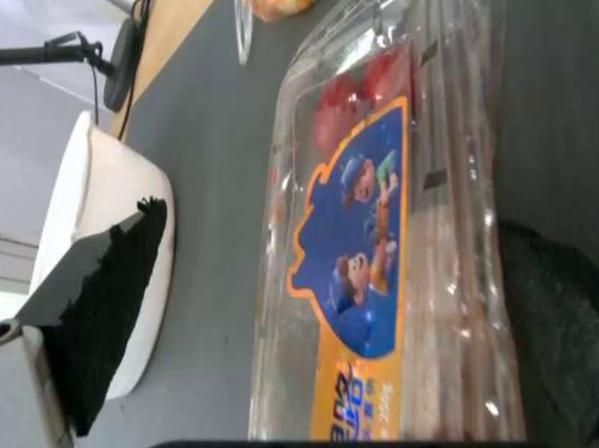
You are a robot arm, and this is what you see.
The distance from the camera to the surface at (466, 367) is 0.088 metres.
Out of the surface at (11, 161) and the surface at (541, 100), the one further from the camera is the surface at (11, 161).
The straight-line distance between the surface at (533, 185) and the surface at (115, 60) is 0.775 metres.
The direct distance between the surface at (466, 367) and the surface at (253, 58) works out to 0.243 metres.
